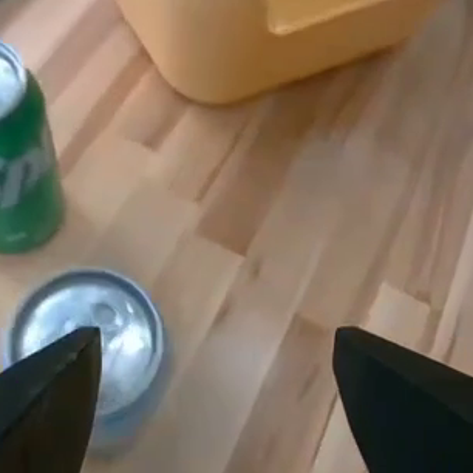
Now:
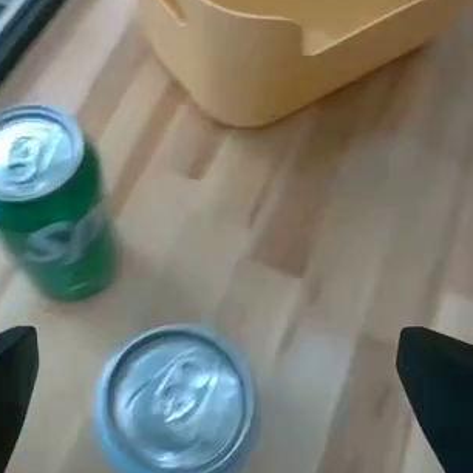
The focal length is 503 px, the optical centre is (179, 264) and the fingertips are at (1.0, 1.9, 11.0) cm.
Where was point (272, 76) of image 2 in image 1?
[235, 50]
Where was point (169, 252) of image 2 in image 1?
[114, 217]
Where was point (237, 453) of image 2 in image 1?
[141, 400]
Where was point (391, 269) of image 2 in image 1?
[333, 257]
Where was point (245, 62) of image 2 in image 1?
[208, 32]
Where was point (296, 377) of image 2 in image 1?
[226, 350]
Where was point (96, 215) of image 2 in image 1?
[35, 160]
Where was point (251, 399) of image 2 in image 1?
[161, 344]
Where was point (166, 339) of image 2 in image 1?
[84, 279]
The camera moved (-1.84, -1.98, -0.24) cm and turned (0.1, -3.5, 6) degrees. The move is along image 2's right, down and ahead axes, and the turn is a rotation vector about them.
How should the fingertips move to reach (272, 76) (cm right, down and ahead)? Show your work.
In image 1: (235, 50)
Lens distortion: small
Without the rotation = (235, 50) rotated by (-0.1, 3.5, -6) degrees = (243, 43)
Parallax in y = 43 − 76 = -33 px
Pixels from centre = 43 − 264 = -221 px
Depth = (focal length × move down − pixels from centre × move ahead) / parallax = (503 × (-1.98) − (-221) × (-0.24)) / (-33) = (-995.94 − 53.04) / (-33) = -1048.98 / (-33) = 31.8 cm
Right of the camera = (x − centre x) × depth / focal length = (272 − 179) × 31.8 / 503 = 5.9 cm
Down from the camera = (y − centre y) × depth / focal length = (76 − 264) × 31.8 / 503 = -11.9 cm
Offset = (right, down, depth) − fingertips = (5.9, -11.9, 31.8) − (1.0, 1.9, 11.0) = (4.9, -13.8, 20.8) cm
Between the fingers? no
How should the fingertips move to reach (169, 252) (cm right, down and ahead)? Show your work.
In image 1: (114, 217)
Lens distortion: small
Without the rotation = (114, 217) rotated by (-0.1, 3.5, -6) degrees = (141, 224)
Parallax in x = 141 − 169 = -28 px
Pixels from centre = 141 − 179 = -38 px
Depth = (focal length × move right − pixels from centre × move ahead) / parallax = (503 × (-1.84) − (-38) × (-0.24)) / (-28) = (-925.52 − 9.12) / (-28) = -934.64 / (-28) = 33.4 cm
Right of the camera = (x − centre x) × depth / focal length = (169 − 179) × 33.4 / 503 = -0.7 cm
Down from the camera = (y − centre y) × depth / focal length = (252 − 264) × 33.4 / 503 = -0.8 cm
Offset = (right, down, depth) − fingertips = (-0.7, -0.8, 33.4) − (1.0, 1.9, 11.0) = (-1.7, -2.7, 22.4) cm
Between the fingers? no
